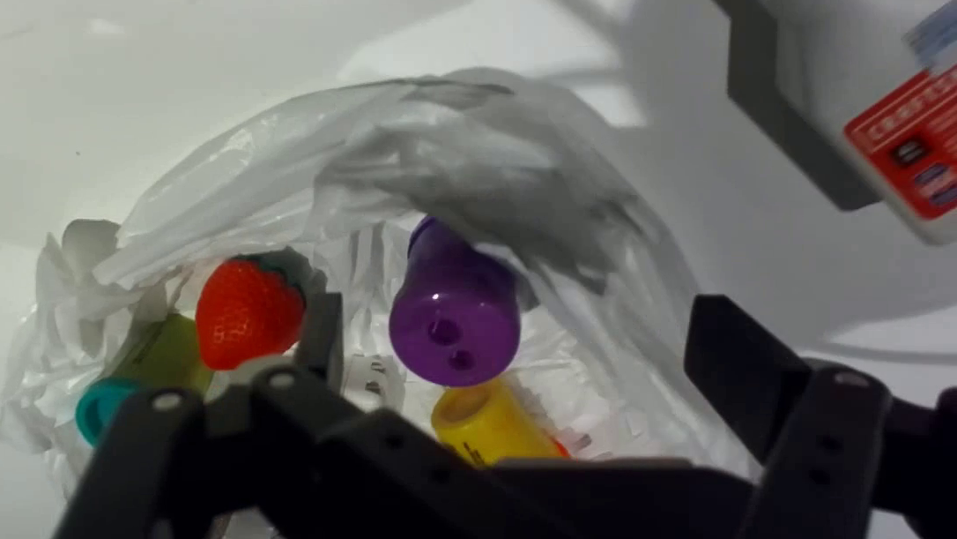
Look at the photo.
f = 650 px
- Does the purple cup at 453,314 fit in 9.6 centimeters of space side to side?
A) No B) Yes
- B)
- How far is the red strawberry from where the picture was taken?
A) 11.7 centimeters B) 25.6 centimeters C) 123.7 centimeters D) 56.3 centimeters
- B)
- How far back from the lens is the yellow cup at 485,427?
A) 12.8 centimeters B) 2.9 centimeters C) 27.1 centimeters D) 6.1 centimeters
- C)
